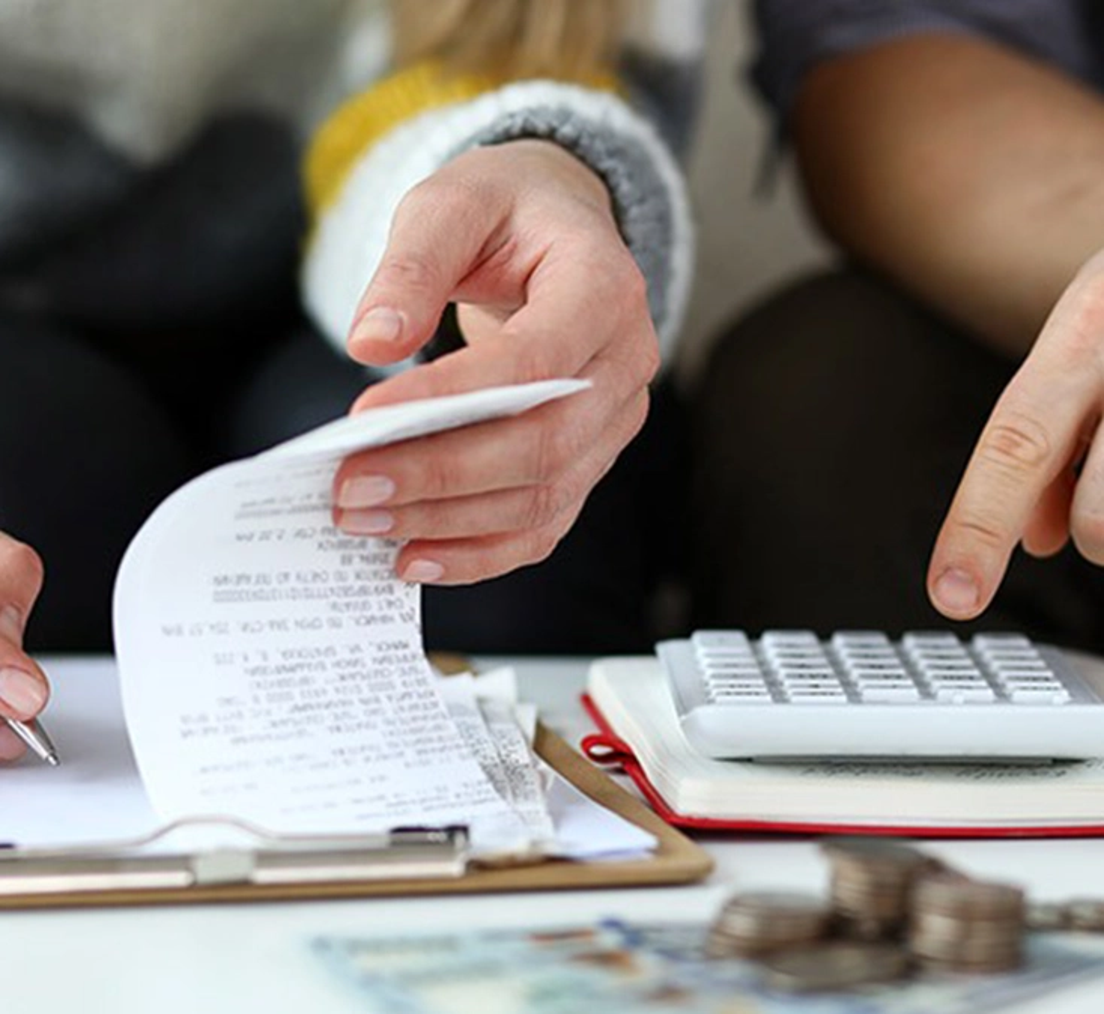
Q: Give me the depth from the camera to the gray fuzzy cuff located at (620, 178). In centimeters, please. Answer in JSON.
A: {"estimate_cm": 81.8}
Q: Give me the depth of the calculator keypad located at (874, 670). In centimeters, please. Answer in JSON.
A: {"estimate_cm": 70.5}
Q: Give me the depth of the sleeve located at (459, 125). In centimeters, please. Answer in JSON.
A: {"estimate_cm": 84.9}
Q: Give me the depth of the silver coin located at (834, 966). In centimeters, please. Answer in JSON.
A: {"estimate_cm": 55.3}
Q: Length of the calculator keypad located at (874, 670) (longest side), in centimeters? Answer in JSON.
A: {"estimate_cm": 8.6}
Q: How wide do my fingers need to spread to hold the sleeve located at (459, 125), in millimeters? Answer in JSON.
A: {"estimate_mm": 112}
